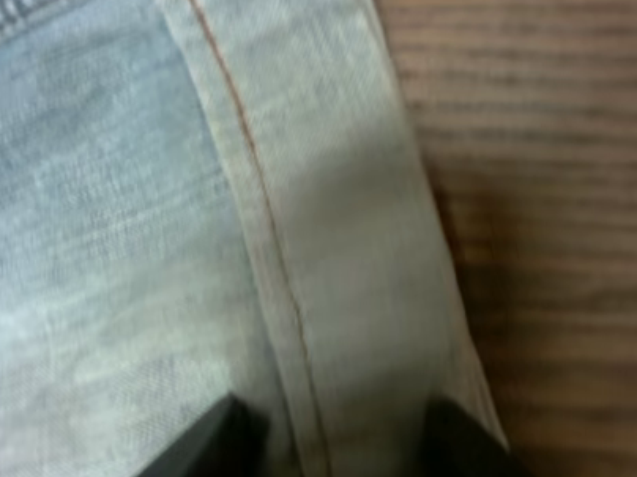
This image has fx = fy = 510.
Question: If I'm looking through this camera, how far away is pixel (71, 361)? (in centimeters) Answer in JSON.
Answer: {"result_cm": 9.9}

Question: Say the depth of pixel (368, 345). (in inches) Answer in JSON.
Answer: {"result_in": 3.6}

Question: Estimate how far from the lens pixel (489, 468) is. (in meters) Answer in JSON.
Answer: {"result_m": 0.064}

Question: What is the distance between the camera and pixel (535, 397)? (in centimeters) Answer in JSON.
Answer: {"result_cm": 9.4}

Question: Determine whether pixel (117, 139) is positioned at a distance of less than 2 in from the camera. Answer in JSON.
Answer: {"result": false}

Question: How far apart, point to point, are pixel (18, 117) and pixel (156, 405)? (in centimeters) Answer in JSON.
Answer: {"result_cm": 6.4}

